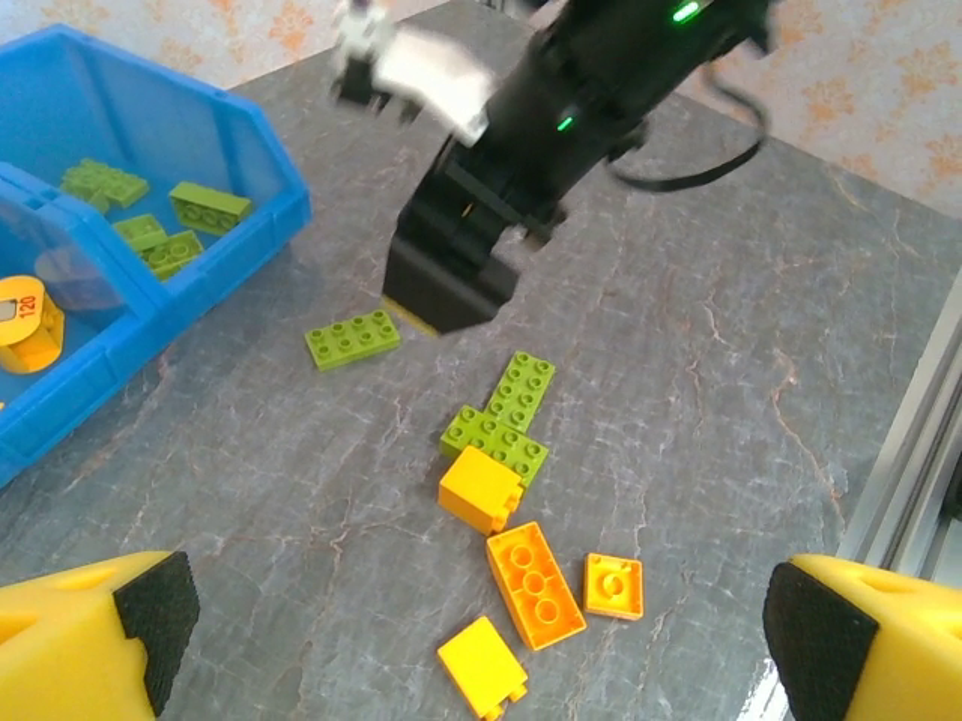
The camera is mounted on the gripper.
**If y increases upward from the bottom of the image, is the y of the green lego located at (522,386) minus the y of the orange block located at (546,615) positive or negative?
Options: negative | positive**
positive

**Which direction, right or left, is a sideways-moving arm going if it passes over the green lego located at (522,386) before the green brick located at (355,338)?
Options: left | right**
left

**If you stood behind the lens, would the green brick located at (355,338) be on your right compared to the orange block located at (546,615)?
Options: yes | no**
no

